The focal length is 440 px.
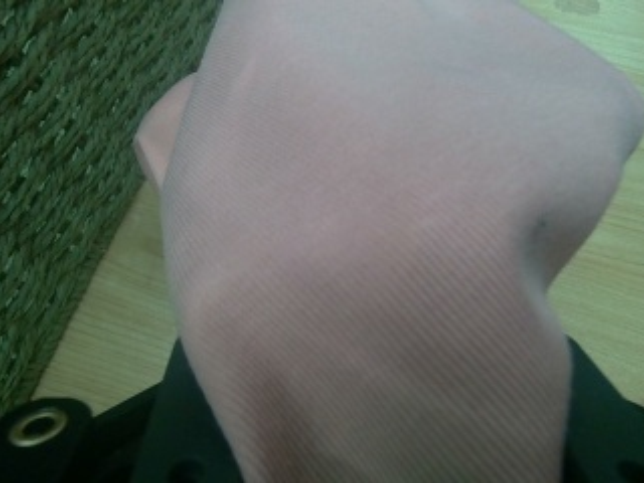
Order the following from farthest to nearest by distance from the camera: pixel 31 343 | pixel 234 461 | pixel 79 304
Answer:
pixel 79 304 > pixel 31 343 > pixel 234 461

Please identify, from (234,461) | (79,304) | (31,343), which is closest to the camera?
(234,461)

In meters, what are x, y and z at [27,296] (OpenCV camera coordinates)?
(-0.098, 0.019, 0.143)

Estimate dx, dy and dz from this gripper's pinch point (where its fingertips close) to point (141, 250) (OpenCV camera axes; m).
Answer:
(-0.083, -0.003, 0.072)

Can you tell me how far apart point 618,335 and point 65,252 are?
215 millimetres

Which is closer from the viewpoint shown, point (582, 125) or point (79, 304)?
point (582, 125)

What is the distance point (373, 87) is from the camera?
6.7 centimetres

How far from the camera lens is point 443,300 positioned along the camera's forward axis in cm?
5.8

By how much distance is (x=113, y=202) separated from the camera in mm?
177

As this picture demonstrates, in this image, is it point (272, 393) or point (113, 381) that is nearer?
point (272, 393)

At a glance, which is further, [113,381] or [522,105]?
[113,381]

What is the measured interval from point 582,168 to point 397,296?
33 mm

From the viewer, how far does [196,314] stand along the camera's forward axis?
65mm

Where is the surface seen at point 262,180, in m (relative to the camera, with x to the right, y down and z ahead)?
(-0.009, -0.009, 0.067)

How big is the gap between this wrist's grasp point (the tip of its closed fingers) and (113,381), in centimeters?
11.0

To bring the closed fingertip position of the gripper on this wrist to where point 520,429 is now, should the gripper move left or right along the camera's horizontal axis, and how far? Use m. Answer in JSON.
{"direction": "right", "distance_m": 0.020}

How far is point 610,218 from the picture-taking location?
19.7 cm

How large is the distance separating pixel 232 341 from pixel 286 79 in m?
0.041

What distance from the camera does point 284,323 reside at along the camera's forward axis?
61mm

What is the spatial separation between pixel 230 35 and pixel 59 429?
69 mm

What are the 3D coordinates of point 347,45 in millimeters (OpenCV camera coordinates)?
(4, -32, 70)

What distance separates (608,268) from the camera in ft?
0.614

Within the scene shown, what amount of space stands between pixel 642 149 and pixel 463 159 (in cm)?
20.4

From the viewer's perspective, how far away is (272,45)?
0.234ft

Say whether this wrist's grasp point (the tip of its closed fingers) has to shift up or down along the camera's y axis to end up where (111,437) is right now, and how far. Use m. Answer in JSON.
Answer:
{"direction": "down", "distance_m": 0.024}

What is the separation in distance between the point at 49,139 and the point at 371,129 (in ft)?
0.378

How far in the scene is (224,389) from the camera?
0.203ft
